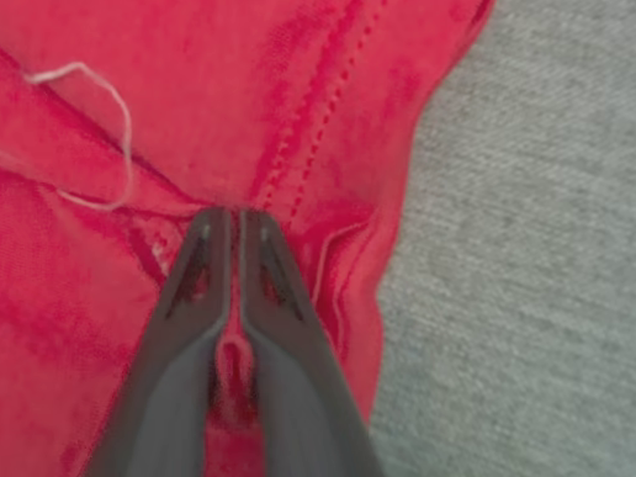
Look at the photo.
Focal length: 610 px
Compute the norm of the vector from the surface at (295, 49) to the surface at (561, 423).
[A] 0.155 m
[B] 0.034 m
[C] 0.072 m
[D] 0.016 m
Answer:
[C]
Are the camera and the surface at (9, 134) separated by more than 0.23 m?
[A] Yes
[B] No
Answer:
[B]
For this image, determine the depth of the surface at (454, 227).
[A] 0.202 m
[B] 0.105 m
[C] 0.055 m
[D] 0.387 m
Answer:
[B]
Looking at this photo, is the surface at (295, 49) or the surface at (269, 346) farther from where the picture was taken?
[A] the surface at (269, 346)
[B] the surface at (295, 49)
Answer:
[B]
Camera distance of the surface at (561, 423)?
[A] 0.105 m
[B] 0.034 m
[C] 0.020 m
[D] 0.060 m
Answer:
[A]
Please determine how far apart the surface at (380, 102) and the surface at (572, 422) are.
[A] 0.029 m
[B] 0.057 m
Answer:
[B]
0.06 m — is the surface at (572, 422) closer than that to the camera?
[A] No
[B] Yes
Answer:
[A]
